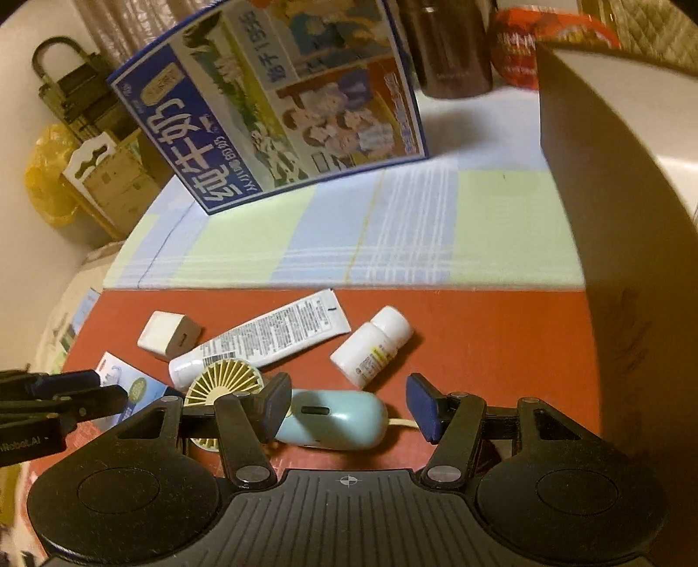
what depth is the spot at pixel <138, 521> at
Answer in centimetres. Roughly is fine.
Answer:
4 cm
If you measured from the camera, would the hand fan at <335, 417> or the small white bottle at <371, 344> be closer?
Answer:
the hand fan
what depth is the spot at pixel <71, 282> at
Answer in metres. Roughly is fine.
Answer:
1.21 m
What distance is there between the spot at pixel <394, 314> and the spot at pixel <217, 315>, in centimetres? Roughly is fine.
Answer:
17 cm
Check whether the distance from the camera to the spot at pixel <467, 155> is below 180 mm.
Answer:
no
